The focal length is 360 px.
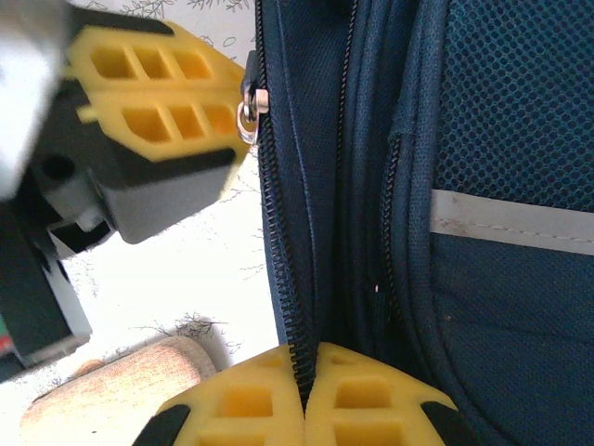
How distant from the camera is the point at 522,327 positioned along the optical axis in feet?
0.364

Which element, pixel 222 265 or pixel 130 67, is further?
pixel 222 265

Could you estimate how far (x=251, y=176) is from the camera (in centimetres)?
21.3

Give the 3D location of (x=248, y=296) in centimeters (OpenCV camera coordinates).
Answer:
(-3.1, 4.5, 21.8)

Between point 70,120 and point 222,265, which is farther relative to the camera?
point 222,265

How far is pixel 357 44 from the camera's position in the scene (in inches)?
4.28

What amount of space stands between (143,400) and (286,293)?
6.77 inches

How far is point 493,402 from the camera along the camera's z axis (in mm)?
110

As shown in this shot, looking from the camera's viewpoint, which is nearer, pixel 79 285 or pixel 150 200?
pixel 150 200

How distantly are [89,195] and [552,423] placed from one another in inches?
5.72

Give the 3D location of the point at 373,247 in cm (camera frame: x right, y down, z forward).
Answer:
(2.2, 0.7, 10.8)

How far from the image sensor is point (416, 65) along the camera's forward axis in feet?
0.352

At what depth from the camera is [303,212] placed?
0.087 meters

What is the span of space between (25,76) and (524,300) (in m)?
0.141

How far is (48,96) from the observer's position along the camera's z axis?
3.06 inches

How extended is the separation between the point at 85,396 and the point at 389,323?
7.98 inches

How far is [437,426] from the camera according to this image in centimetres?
5.6

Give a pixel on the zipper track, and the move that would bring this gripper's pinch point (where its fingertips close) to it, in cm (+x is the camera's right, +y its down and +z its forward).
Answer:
[284, 278], offset (-0.5, -2.3, -1.4)
